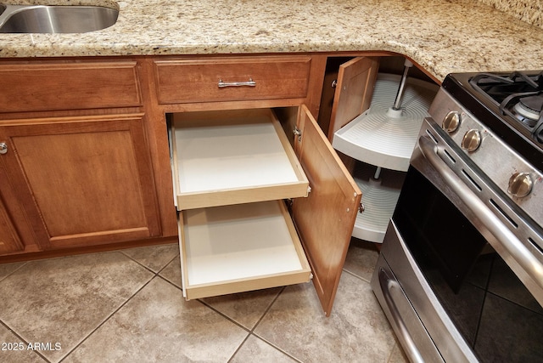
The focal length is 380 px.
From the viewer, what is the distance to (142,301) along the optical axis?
1429mm

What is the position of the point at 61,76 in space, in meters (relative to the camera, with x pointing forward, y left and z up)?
(1.08, 0.60, 0.30)

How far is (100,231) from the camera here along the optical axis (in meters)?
1.44

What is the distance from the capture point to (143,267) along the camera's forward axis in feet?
5.11

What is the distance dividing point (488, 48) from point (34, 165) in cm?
150

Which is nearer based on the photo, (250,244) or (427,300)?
(427,300)

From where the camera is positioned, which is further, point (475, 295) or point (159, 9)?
point (159, 9)

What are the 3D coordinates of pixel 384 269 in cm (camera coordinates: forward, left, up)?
(133, -40, -31)

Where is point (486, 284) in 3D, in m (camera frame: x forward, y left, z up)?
(0.86, -0.49, -0.23)

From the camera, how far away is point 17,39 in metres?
1.03

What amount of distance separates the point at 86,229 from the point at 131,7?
0.82 meters

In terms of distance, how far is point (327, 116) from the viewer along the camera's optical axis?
1492 mm

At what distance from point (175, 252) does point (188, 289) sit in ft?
1.50

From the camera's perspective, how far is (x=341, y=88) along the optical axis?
4.00ft

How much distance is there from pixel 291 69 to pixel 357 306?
3.00 feet

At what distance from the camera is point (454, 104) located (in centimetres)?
94

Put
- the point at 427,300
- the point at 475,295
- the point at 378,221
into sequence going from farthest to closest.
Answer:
the point at 378,221
the point at 427,300
the point at 475,295

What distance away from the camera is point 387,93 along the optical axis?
1621mm

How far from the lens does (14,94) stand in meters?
1.08

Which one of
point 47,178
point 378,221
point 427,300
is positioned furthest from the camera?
point 378,221

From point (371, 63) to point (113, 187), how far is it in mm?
1004

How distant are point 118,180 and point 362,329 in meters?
1.03

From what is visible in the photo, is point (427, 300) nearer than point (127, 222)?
Yes
